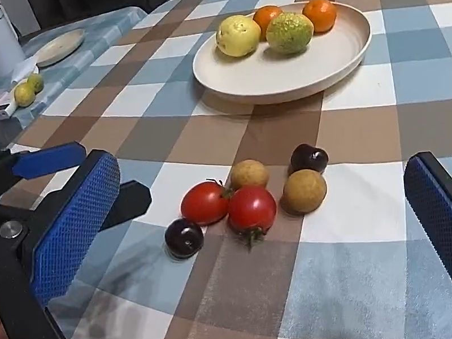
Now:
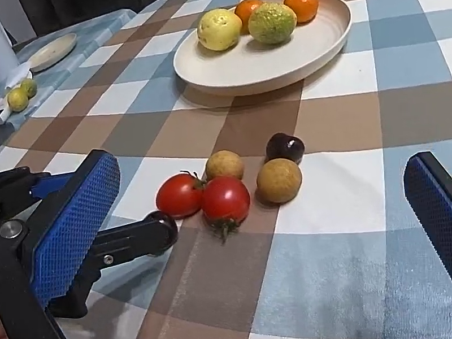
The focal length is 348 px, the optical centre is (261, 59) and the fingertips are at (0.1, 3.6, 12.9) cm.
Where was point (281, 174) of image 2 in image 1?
[308, 185]
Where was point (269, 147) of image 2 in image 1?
[293, 157]
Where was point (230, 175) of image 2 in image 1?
[256, 184]
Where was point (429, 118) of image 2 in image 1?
[445, 134]
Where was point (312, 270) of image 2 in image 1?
[336, 277]
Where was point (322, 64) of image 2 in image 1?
[342, 76]
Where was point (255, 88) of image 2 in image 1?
[276, 98]
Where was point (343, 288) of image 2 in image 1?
[366, 295]
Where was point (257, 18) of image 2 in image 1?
[275, 28]
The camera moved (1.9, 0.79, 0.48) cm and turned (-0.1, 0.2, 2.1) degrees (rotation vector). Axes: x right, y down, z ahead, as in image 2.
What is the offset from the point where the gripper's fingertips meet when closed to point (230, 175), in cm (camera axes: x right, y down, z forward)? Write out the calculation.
Same point in image 1: (256, 184)
Lens distortion: small
With the camera's turn undone = (256, 184) rotated by (0.1, -0.2, -2.1) degrees = (259, 183)
Disparity in x = 259 − 230 = 29 px
Pixels from centre = 259 − 261 = -2 px
Depth = (focal length × move right − pixels from centre × move ahead) ÷ disparity = (348 × 1.9 − (-2) × 0.48) ÷ 29 = (661.2 − (-0.96)) ÷ 29 = 662.16 ÷ 29 = 22.8 cm
Right of the camera ≈ -2.2 cm
Down from the camera ≈ 7.9 cm
From the fingertips = (right, down, depth) − fingertips = (-2.2, 7.9, 22.8) − (0.1, 3.6, 12.9) = (-2.3, 4.3, 9.9) cm
Between the fingers? no
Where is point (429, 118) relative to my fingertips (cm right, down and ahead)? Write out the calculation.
Same point in image 1: (445, 134)
Lens distortion: too large to triangulate
Estimated depth ≈ 22.9 cm
Right of the camera ≈ 12.2 cm
Down from the camera ≈ 4.3 cm
From the fingertips = (right, down, depth) − fingertips = (12.2, 4.3, 22.9) − (0.1, 3.6, 12.9) = (12.1, 0.7, 10.0) cm
Between the fingers? no
